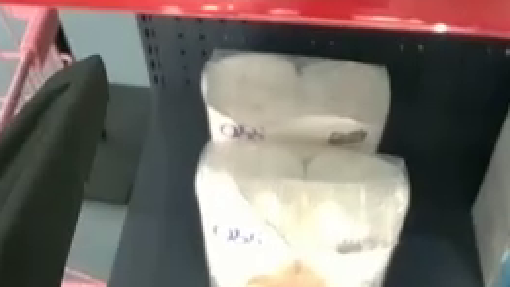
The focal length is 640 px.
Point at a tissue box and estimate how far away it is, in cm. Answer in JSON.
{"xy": [282, 98], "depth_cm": 57.5}
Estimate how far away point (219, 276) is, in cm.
57.3
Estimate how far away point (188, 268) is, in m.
0.641
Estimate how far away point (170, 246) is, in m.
0.656
